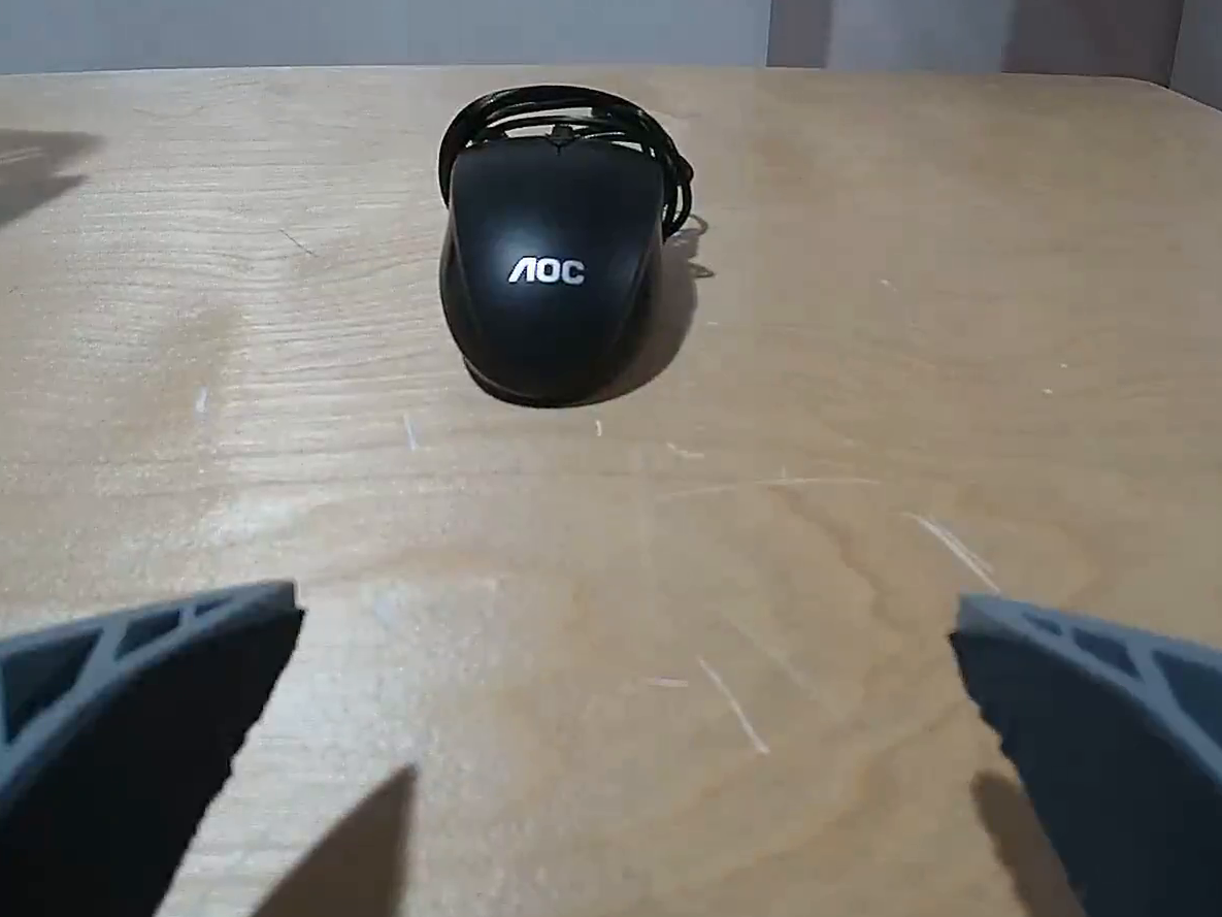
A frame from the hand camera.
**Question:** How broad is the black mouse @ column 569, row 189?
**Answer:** 0.055 meters.

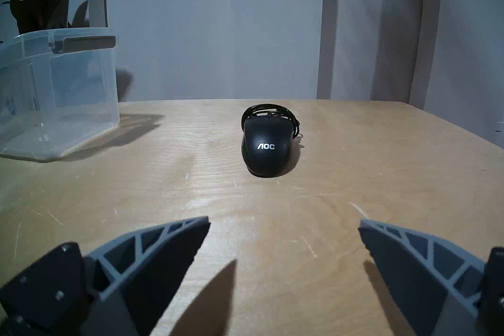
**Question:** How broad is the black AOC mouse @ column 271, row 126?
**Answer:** 0.053 meters.

